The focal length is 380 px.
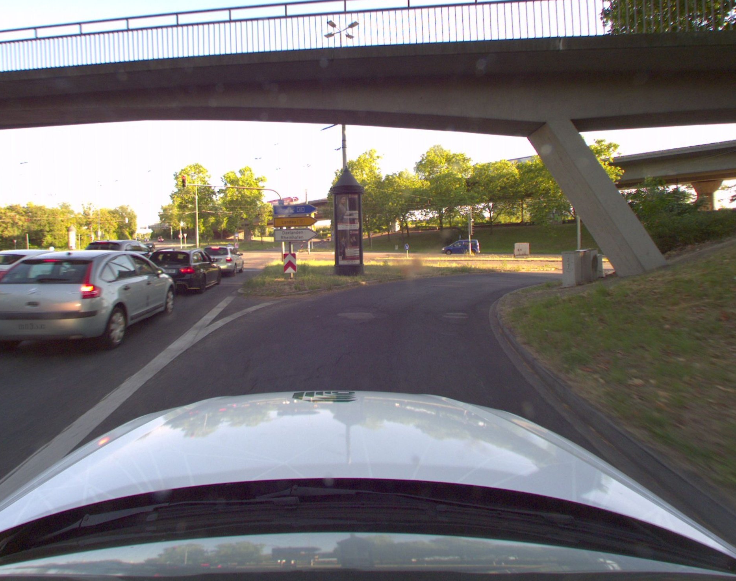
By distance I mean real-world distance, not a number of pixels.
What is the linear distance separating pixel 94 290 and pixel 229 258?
1251 cm

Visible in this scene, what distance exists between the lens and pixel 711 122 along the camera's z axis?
10573 mm

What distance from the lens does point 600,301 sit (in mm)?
7692

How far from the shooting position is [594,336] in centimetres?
619

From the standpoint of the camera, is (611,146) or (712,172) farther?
(712,172)

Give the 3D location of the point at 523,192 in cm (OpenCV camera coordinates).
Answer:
(2481, -1594, 6455)

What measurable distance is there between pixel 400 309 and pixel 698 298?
5.51 metres

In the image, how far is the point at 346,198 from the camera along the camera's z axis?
1829 cm

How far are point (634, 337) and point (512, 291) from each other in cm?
823

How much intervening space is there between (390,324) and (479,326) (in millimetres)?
1827

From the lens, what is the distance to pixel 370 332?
286 inches

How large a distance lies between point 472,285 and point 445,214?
52794 millimetres

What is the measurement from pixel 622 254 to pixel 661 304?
3.97 meters

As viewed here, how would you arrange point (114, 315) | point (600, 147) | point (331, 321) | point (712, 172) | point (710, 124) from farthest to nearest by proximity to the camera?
1. point (712, 172)
2. point (600, 147)
3. point (710, 124)
4. point (331, 321)
5. point (114, 315)

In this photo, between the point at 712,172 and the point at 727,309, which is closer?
the point at 727,309

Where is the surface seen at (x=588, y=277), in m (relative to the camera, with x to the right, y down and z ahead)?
(7.28, -0.52, 13.99)

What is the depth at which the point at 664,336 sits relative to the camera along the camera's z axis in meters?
5.75

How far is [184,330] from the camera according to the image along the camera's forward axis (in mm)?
7020

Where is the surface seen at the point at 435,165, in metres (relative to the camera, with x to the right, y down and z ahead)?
(12.02, -22.74, 70.33)

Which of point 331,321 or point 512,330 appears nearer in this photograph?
point 512,330

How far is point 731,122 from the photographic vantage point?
10.7 meters

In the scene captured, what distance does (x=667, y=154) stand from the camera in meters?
62.7

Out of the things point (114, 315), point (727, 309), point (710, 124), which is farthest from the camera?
point (710, 124)
